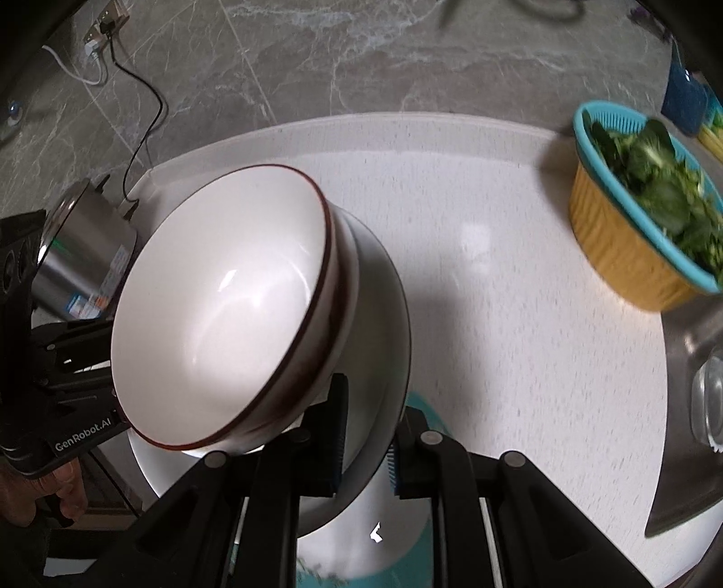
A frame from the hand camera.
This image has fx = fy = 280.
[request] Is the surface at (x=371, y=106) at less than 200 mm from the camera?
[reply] Nope.
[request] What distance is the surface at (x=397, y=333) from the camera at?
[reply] Looks like 11.0 cm.
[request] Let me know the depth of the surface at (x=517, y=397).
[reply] Estimated at 19.7 cm.
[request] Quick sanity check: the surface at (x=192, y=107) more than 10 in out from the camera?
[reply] Yep.
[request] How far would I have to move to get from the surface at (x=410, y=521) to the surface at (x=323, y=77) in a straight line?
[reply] Roughly 51.7 cm in a straight line.
